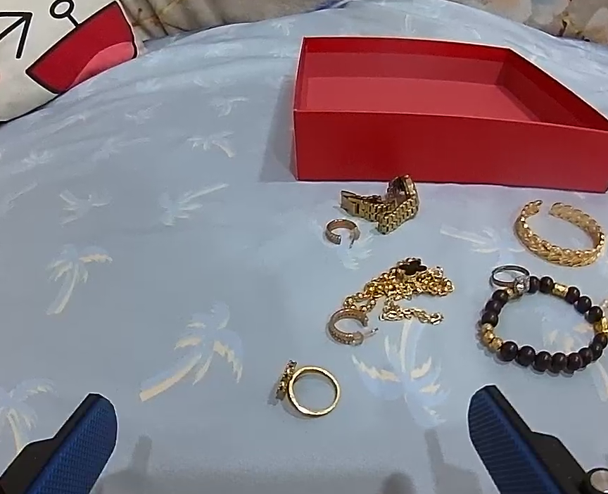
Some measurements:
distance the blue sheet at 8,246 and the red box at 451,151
Around 300 millimetres.

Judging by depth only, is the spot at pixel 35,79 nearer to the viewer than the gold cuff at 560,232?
No.

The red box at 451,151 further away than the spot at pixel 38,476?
Yes.

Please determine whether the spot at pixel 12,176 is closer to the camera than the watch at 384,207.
No.

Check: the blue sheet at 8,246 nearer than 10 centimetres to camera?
No.

